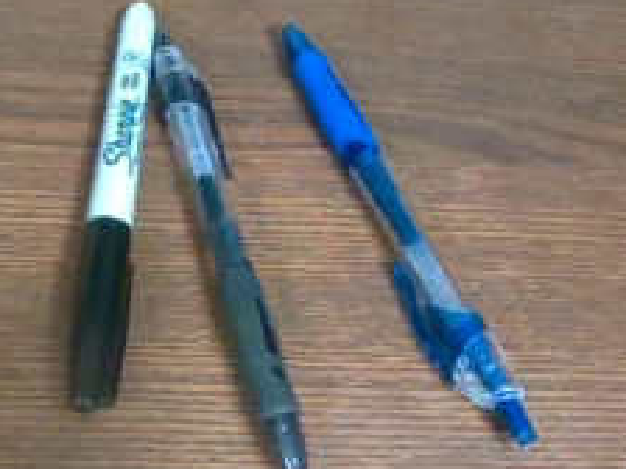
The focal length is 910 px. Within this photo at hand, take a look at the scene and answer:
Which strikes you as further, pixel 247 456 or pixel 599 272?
pixel 599 272

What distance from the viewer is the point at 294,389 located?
9.13 inches

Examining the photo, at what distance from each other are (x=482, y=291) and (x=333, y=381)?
0.171ft

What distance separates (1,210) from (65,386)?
5.4cm

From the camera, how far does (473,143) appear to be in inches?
11.37

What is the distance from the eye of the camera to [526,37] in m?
0.320

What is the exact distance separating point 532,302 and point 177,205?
101 millimetres

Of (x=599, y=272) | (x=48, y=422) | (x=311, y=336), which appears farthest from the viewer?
(x=599, y=272)

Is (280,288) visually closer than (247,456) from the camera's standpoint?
No

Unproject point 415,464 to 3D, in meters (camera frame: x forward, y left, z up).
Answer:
(0.228, -0.023, -0.054)

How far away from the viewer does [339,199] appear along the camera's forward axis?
0.872 feet

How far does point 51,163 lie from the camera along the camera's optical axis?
0.830 ft

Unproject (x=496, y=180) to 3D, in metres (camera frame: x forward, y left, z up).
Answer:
(0.282, -0.054, 0.017)

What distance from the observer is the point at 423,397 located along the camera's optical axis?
23.8 cm

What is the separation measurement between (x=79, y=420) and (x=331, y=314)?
0.071m

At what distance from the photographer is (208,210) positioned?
24.6 centimetres

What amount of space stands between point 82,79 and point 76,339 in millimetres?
90

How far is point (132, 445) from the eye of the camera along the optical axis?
21.5 centimetres

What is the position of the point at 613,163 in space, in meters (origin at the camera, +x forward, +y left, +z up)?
(0.295, -0.093, 0.023)

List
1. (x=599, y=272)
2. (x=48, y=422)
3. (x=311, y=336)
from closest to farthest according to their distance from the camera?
1. (x=48, y=422)
2. (x=311, y=336)
3. (x=599, y=272)

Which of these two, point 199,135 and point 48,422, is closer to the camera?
point 48,422

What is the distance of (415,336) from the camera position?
24.6cm

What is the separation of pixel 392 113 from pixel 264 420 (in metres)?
0.114
